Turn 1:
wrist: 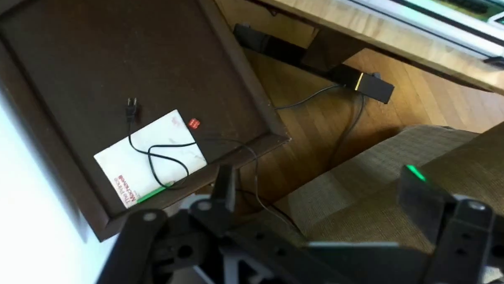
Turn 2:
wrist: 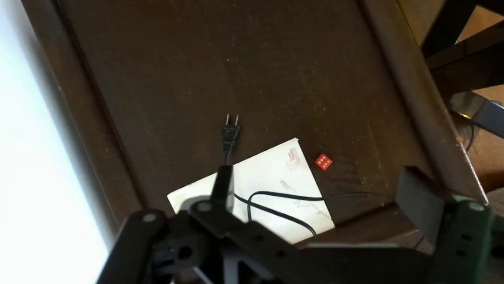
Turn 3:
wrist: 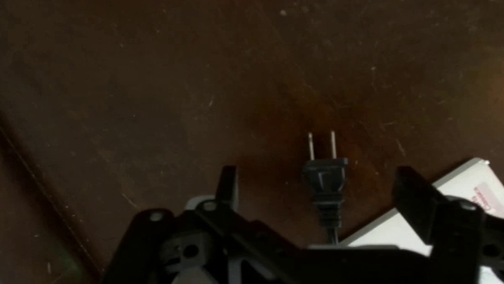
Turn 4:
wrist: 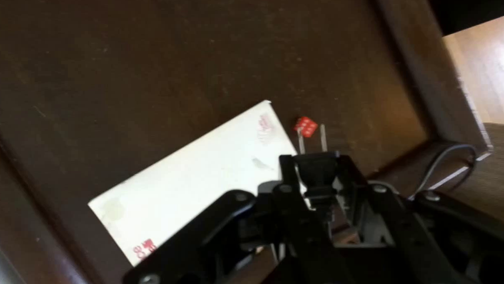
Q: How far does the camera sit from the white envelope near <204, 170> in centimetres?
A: Roughly 28.9 cm.
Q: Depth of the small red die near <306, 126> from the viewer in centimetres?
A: Roughly 28.6 cm.
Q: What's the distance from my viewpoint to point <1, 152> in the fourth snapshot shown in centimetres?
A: Roughly 27.1 cm.
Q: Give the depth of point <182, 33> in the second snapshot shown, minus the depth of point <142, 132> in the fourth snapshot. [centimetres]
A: 12.6 cm.
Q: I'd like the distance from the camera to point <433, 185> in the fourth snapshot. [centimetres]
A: Roughly 29.6 cm.
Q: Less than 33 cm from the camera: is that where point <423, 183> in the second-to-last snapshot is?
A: Yes.
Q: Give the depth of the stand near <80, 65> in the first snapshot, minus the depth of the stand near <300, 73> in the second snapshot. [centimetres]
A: 21.4 cm.
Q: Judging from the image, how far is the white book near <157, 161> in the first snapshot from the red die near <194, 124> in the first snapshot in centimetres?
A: Roughly 10.6 cm.
